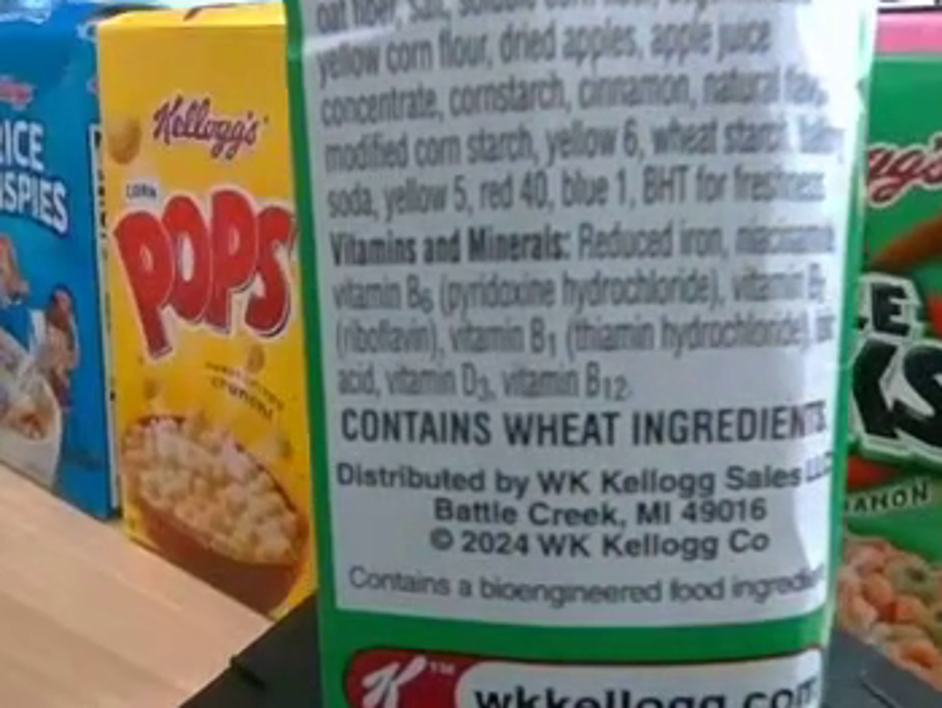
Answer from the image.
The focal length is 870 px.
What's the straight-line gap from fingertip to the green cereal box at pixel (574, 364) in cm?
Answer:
5.5
